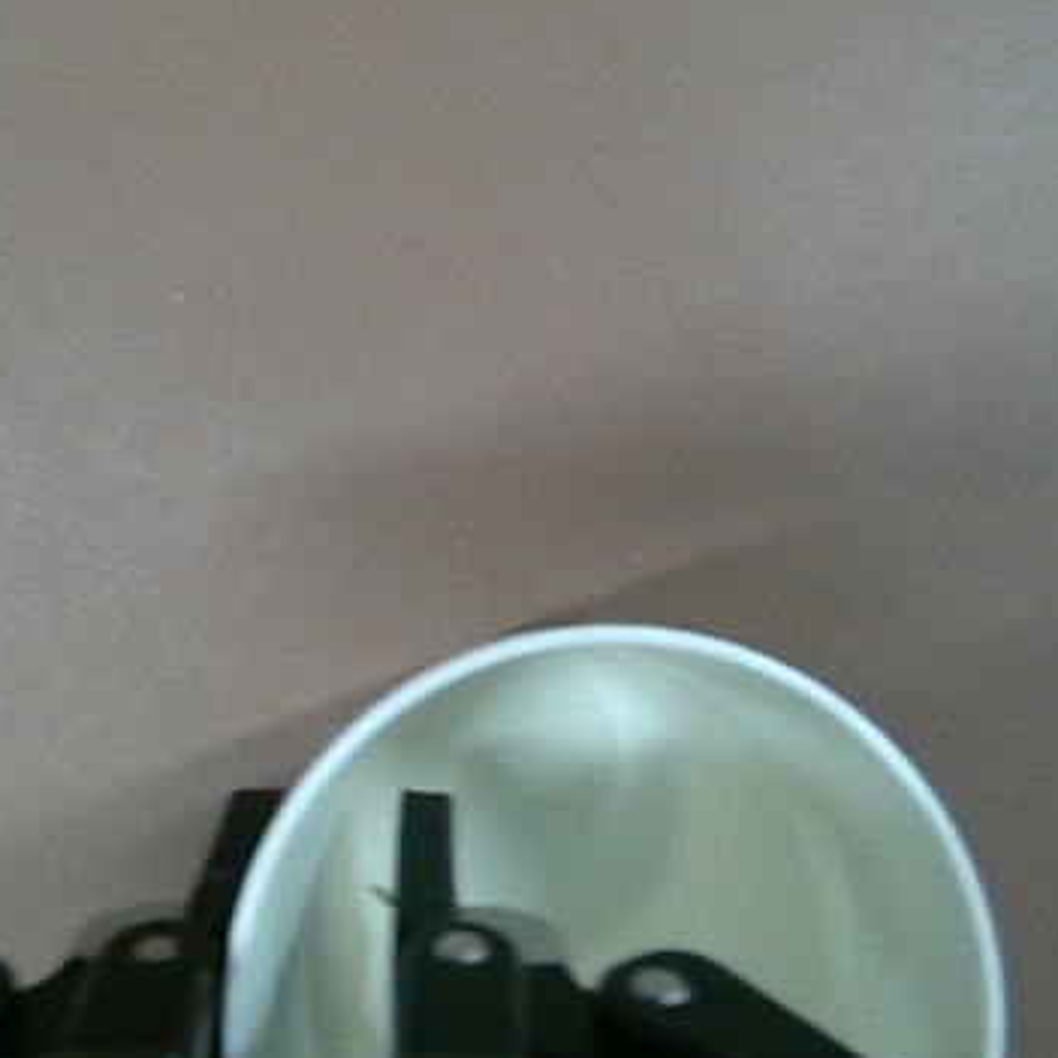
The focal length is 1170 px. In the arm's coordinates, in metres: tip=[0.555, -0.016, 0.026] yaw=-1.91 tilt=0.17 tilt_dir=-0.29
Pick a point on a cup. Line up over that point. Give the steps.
Cup: pixel (643, 887)
Going straight down, the gripper lands at: (337, 904)
Offset right in the picture ≈ 0.046 m
Offset up in the picture ≈ -0.003 m
Picture right, in the arm's axes = (cos(yaw), sin(yaw)) = (cos(-1.91), sin(-1.91)) = (-0.333, -0.943)
Picture up, in the arm's axes = (-sin(yaw), cos(yaw)) = (0.943, -0.333)
Move = offset right × picture right + offset up × picture up = 0.046 × (-0.333, -0.943) + (-0.003) × (0.943, -0.333) = (-0.018, -0.042) m
Target = tip + move = (0.555, -0.016) + (-0.018, -0.042) = (0.537, -0.058) m
Distance to move = √((-0.018)² + (-0.042)²) = 0.046 m
Already lined up (within 0.02 m)? 0.046 ≥ 0.02, so no
